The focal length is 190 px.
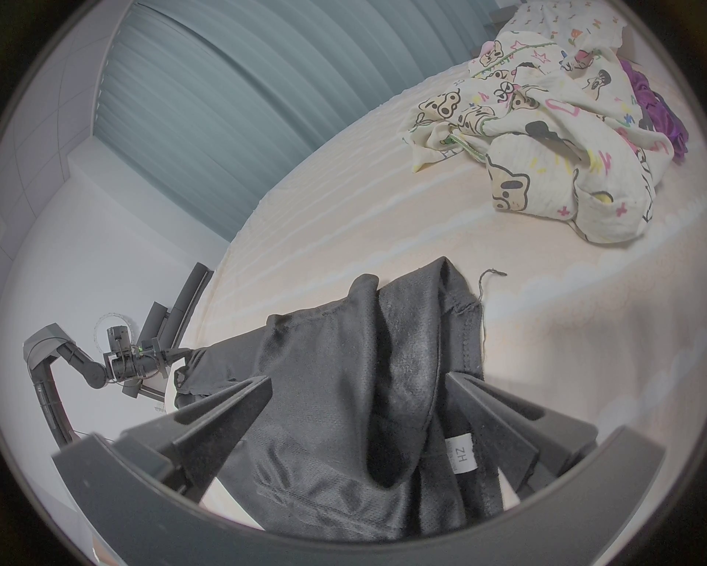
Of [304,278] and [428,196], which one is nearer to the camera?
[428,196]

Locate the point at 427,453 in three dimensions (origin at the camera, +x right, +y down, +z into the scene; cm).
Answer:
(3.7, 8.4, 7.1)

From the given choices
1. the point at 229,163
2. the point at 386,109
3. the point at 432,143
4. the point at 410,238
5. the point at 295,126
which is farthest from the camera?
the point at 229,163

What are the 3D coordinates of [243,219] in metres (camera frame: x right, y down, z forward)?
(-1.225, -0.719, 1.898)

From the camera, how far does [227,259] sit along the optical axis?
826 millimetres

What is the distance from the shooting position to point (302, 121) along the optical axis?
1055 mm

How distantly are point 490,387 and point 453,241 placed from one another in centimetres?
10.5

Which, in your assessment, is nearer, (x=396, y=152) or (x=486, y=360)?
(x=486, y=360)

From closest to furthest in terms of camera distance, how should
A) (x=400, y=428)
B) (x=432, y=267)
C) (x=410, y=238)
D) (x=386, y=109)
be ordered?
(x=400, y=428), (x=432, y=267), (x=410, y=238), (x=386, y=109)

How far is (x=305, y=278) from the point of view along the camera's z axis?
241 millimetres

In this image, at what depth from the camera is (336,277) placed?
20.2 cm

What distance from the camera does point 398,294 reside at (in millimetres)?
120

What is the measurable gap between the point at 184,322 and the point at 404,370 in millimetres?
2339

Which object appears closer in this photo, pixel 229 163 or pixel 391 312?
pixel 391 312

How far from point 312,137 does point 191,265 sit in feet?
6.187

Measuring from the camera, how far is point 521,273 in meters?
0.092

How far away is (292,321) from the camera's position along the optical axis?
194 millimetres

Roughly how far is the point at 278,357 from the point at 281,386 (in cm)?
3.3

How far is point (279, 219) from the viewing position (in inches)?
20.11

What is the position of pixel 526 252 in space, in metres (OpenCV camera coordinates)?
(0.111, -0.020, 0.094)

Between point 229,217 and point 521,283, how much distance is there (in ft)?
8.025

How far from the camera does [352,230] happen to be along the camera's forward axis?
23.2 cm

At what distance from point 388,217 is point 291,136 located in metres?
1.475
